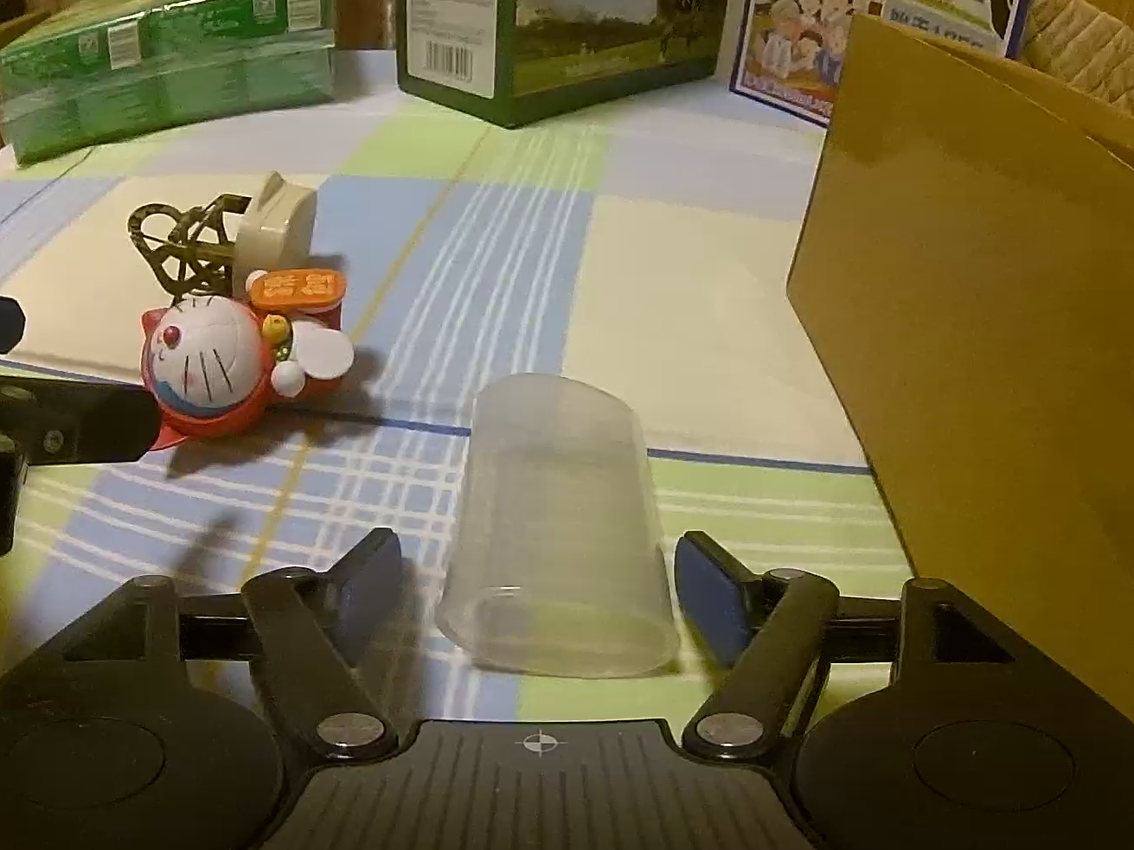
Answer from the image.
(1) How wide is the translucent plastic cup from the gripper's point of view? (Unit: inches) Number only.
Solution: 1.7
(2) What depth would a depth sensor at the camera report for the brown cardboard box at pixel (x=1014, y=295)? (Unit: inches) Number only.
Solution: 4.8
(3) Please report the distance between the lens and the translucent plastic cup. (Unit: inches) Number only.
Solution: 4.6
